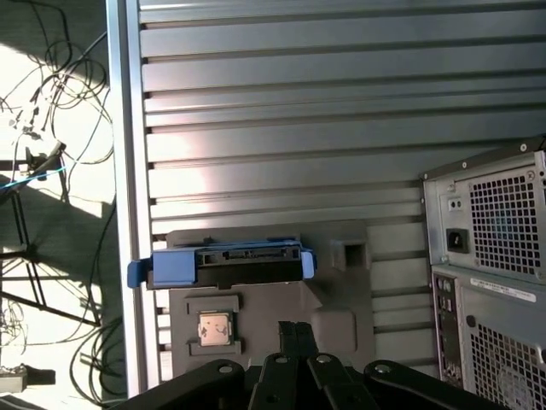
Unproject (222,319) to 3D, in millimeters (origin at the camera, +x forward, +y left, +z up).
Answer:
(348, 52, -113)

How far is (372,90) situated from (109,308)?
1.160 metres

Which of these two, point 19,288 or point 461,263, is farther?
point 19,288

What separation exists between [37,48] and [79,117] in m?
0.291

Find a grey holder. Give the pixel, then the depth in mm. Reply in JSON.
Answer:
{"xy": [257, 308], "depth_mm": 361}

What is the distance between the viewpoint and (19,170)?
1.151m

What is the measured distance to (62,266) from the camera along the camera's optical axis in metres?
1.178

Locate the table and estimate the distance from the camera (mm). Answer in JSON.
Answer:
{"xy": [299, 112], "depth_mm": 379}

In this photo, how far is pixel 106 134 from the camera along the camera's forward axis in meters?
1.203

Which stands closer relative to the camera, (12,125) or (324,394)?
(324,394)

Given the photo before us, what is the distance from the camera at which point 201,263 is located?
216 millimetres

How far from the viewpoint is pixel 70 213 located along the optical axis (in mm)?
1186

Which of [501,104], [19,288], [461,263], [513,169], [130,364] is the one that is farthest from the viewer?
[19,288]

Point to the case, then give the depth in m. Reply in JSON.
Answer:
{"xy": [490, 206], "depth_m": 0.287}

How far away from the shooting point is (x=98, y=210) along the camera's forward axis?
1.191 m

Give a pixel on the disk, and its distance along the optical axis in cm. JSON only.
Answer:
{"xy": [226, 260], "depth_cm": 21.6}

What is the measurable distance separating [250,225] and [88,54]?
1.204m

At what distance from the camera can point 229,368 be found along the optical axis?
0.352ft

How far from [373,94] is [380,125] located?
0.122ft

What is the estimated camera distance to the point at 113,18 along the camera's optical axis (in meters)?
0.375

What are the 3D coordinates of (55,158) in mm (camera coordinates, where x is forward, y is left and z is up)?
(1185, 770, 181)
